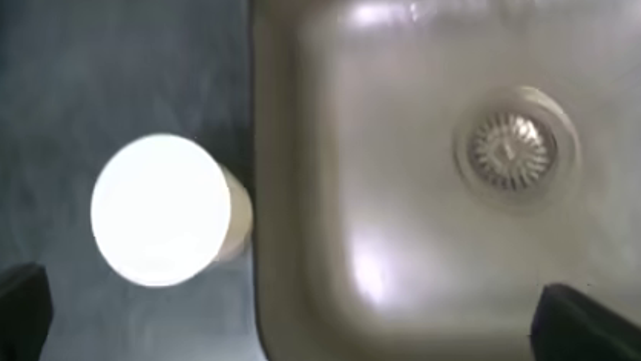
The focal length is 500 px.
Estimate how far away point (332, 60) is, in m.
0.367
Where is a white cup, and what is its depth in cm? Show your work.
Pixel: (172, 203)
Endpoints: (97, 242), (230, 175)
Size in pixels = √((230 − 97)² + (242 − 175)²) = 149 px
True size ≈ 7.3 cm
Distance from the camera = focal length × true size ÷ size in pixels = 500 × 7.3 ÷ 149 = 24.5 cm
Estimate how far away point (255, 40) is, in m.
0.374
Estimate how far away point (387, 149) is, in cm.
34.9
